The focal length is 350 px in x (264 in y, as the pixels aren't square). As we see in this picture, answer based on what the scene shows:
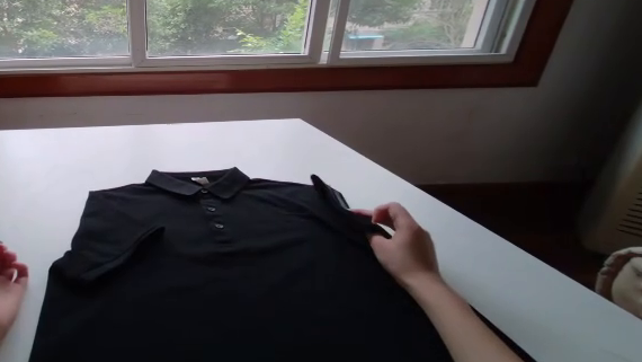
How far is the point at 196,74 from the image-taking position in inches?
54.23

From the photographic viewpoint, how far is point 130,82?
1251 millimetres

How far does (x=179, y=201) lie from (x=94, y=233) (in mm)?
161

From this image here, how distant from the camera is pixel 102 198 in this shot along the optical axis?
21.95 inches

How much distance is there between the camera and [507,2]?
1765 mm

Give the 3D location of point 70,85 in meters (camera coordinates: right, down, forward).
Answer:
(-0.921, -0.454, 1.136)

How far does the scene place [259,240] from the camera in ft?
1.831

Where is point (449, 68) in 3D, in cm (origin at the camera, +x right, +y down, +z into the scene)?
(55.8, -67.4, 190.1)

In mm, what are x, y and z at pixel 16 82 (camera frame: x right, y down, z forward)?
(-1128, -450, 1030)

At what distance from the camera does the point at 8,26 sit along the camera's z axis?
4421mm

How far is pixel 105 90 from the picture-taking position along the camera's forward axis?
123.9 cm

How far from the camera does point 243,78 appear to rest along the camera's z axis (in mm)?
1501

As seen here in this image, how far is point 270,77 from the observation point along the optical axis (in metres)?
1.551
